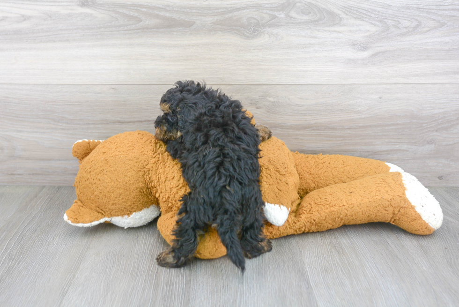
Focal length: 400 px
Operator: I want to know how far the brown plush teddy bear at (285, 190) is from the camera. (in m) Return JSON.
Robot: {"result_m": 0.821}
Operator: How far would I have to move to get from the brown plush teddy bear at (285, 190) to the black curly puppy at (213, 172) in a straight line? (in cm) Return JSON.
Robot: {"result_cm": 18.6}
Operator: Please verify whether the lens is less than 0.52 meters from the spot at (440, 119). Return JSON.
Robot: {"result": false}
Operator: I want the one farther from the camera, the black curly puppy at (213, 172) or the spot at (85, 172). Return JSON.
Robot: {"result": "spot at (85, 172)"}
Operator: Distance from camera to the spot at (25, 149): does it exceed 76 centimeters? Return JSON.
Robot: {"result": true}
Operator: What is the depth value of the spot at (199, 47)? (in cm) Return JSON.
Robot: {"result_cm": 96.8}
